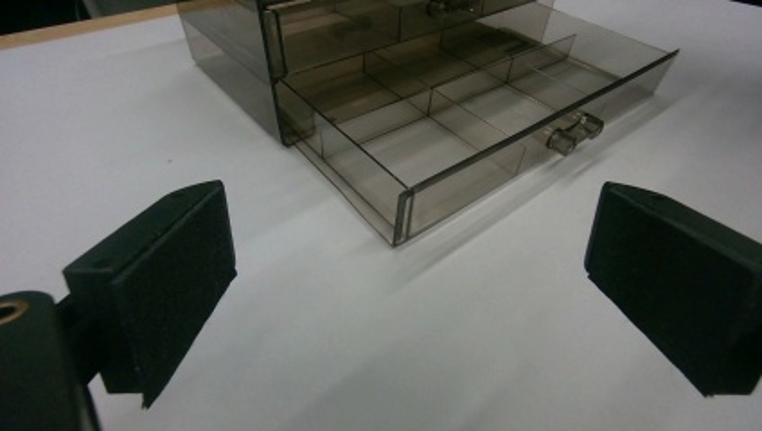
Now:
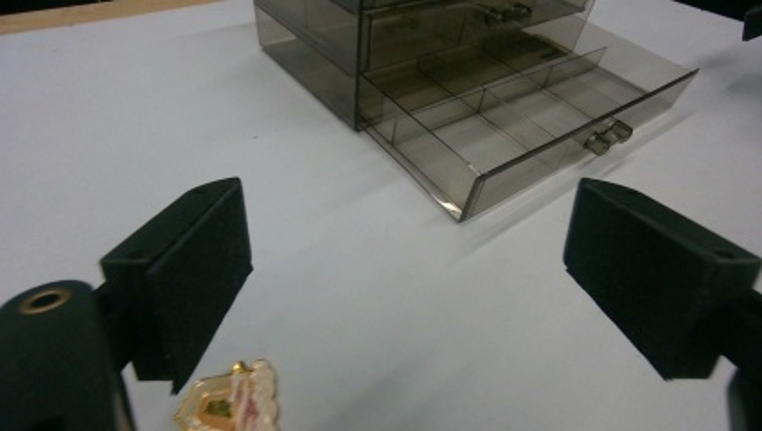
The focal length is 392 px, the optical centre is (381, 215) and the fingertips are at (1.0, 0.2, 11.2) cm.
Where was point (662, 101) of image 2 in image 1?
[640, 89]
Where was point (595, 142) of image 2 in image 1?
[560, 141]
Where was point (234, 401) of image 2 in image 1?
out of view
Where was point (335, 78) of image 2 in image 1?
[259, 89]
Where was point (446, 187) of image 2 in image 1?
[379, 205]
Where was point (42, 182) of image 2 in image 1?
out of view
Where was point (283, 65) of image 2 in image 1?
[215, 80]
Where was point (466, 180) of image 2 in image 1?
[393, 196]
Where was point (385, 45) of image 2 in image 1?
[304, 45]
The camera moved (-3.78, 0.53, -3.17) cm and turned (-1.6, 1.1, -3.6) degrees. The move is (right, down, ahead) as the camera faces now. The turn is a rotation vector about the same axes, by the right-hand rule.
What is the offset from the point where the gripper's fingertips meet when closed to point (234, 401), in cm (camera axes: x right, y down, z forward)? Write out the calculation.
In image 1: out of view, so can't triangulate
Depth ≈ 12.7 cm
Right of the camera = (x − centre x) × depth ÷ focal length = (234 − 381) × 12.7 ÷ 392 = -4.8 cm
Down from the camera = (y − centre y) × depth ÷ focal length = (401 − 215) × 12.7 ÷ 392 = 6.0 cm
Offset = (right, down, depth) − fingertips = (-4.8, 6.0, 12.7) − (1.0, 0.2, 11.2) = (-5.8, 5.8, 1.5) cm
Is that point where the fingertips would close? no
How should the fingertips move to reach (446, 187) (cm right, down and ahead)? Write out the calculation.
In image 1: (379, 205)
Lens distortion: small
Corrected for the turn = (379, 205) rotated by (1.6, -1.1, 3.6) degrees = (372, 194)
Shift in x = 372 − 446 = -74 px
Pixels from centre = 372 − 381 = -9 px
Depth = (focal length × move right − pixels from centre × move ahead) ÷ shift = (392 × (-3.78) − (-9) × (-3.17)) ÷ (-74) = (-1481.76 − 28.53) ÷ (-74) = -1510.29 ÷ (-74) = 20.4 cm
Right of the camera = (x − centre x) × depth ÷ focal length = (446 − 381) × 20.4 ÷ 392 = 3.4 cm
Down from the camera = (y − centre y) × depth ÷ focal length = (187 − 215) × 20.4 ÷ 392 = -1.5 cm
Offset = (right, down, depth) − fingertips = (3.4, -1.5, 20.4) − (1.0, 0.2, 11.2) = (2.4, -1.7, 9.2) cm
Is that point where the fingertips would close? no
